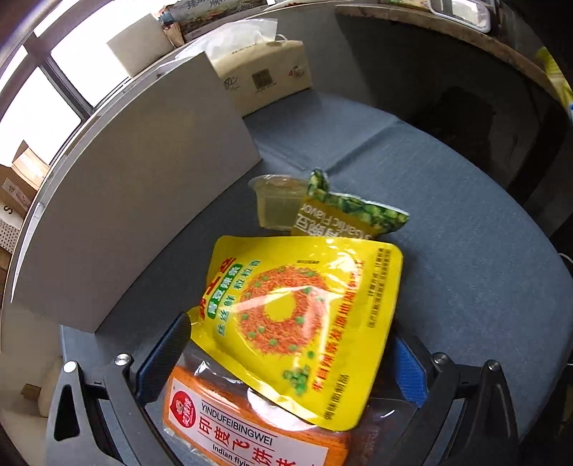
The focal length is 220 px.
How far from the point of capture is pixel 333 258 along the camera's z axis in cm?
10.2

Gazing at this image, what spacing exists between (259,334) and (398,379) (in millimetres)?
68

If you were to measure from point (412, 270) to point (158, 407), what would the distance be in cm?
22.0

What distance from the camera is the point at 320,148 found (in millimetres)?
187

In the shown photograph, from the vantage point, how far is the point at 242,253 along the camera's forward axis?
0.136m

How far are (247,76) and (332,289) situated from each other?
0.847ft

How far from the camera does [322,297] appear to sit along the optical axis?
0.306ft

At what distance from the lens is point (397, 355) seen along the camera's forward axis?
0.079 m

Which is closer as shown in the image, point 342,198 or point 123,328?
point 342,198

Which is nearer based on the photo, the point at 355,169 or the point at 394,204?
the point at 394,204

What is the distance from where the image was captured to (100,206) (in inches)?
4.74

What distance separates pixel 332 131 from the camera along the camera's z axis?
0.194 metres

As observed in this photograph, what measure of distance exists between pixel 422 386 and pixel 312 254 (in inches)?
3.13

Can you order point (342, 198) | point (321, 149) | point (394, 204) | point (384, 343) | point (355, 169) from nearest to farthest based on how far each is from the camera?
point (384, 343)
point (342, 198)
point (394, 204)
point (355, 169)
point (321, 149)

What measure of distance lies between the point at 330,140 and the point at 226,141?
96mm

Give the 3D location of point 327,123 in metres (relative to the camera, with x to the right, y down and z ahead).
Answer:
(0.048, -0.132, 0.202)

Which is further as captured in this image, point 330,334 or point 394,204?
point 394,204

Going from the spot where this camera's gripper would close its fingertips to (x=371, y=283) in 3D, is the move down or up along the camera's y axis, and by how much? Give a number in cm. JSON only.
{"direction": "up", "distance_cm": 2.0}

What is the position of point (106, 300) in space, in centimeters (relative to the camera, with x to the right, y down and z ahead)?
(-18.4, 5.4, 17.1)

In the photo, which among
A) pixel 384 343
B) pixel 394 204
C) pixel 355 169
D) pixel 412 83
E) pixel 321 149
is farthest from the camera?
pixel 412 83

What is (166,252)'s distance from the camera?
0.616 feet

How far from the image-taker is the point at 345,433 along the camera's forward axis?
0.217 feet

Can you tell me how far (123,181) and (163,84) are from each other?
74 millimetres

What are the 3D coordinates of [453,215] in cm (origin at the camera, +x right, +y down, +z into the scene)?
(12.7, -2.4, 12.6)

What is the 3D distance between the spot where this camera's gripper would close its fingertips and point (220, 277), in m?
0.042

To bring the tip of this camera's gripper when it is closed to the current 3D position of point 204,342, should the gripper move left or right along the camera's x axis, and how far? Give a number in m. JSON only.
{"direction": "left", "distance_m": 0.046}

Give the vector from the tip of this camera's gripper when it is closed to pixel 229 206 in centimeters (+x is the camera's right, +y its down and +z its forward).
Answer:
(-4.7, -7.2, 5.7)
